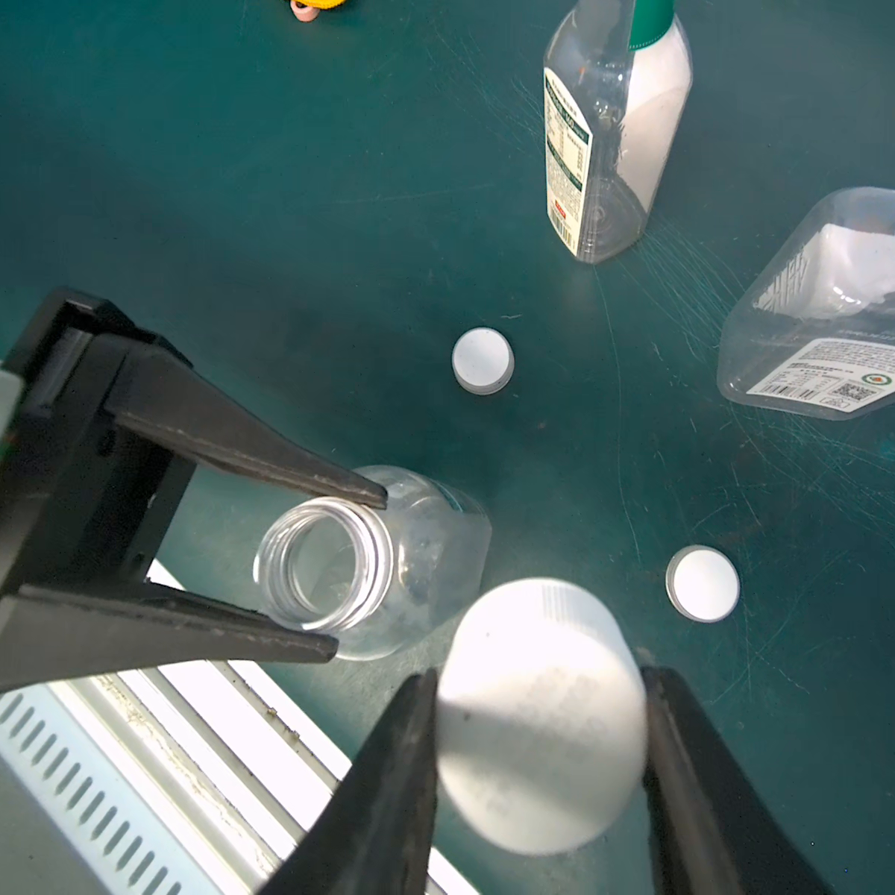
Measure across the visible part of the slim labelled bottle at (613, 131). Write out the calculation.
Real span ≈ 6.8 cm
Edge pixels: (544, 131), (675, 131)
Span in the image = 675 − 544 = 131 px
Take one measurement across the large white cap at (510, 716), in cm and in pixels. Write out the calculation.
Real span ≈ 3.4 cm
Edge pixels: (438, 716), (644, 716)
Span in the image = 644 − 438 = 206 px
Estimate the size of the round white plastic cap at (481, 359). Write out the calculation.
Real span ≈ 4.2 cm
Edge pixels: (472, 330), (493, 393)
Span in the image = √((493 − 472)² + (393 − 330)²) = 66 px
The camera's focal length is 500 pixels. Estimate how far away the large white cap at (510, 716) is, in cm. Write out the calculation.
Distance = focal length × real span / span in the image = 500 × 3.4 / 206 = 8.3 cm
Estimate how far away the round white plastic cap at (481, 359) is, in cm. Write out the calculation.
Distance = focal length × real span / span in the image = 500 × 4.2 / 66 = 31.8 cm
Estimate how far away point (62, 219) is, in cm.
37.5
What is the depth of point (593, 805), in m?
0.08
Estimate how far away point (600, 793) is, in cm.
8.2
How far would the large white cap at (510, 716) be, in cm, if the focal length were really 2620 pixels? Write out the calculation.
Distance = focal length × real span / span in the image = 2620 × 3.4 / 206 = 43.2 cm
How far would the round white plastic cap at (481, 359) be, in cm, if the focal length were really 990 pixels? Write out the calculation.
Distance = focal length × real span / span in the image = 990 × 4.2 / 66 = 63.0 cm
